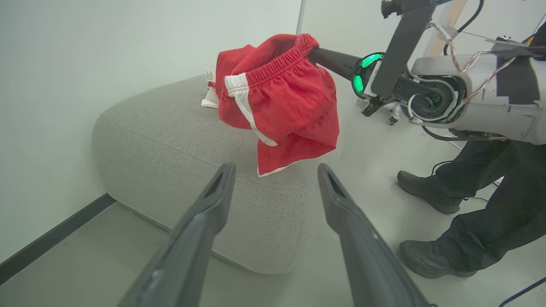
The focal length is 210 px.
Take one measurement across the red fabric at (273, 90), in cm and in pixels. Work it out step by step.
True size ~ 16.6 cm
Edges: (259, 45), (295, 161)
Size in the image = sqrt((295 - 259)**2 + (161 - 45)**2) = 121 px
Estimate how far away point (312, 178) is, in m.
0.409
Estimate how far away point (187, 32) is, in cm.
68.4
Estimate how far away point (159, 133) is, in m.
0.422
